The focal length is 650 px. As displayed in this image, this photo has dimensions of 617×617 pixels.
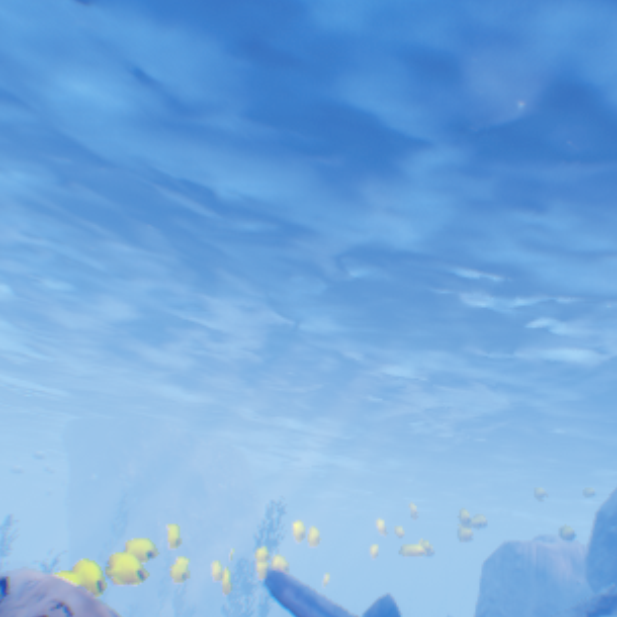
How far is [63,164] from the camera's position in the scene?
54.6 feet

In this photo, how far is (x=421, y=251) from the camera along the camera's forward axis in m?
16.8

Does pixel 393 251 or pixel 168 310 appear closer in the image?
pixel 393 251

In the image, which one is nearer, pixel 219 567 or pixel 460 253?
pixel 219 567

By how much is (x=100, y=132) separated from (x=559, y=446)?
26.8 meters

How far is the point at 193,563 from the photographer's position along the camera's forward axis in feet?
125

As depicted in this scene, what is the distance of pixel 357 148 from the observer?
13.7 m

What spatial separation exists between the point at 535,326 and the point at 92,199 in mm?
12623

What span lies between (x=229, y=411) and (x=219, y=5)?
1066 inches

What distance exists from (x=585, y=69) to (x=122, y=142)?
31.2 ft

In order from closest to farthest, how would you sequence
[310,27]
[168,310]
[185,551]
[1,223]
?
[310,27] → [1,223] → [168,310] → [185,551]

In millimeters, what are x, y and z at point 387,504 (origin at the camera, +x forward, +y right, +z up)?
(63859, 8086, -20113)

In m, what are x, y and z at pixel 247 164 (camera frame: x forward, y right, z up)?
(15.04, -1.12, 2.95)

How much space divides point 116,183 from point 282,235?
3.88 m

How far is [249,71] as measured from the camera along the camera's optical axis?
12.5 m

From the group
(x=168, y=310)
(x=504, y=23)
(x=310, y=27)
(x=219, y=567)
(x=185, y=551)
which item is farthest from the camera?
(x=185, y=551)

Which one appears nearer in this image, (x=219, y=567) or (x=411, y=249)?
(x=219, y=567)

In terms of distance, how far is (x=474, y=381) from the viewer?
2514 centimetres

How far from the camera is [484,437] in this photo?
33.2 metres

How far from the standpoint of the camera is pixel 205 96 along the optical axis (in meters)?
13.4

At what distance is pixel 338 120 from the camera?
42.9 feet

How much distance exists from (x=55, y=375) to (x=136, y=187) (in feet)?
67.1

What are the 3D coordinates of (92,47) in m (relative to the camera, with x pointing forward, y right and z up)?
(12.93, -3.48, 4.31)
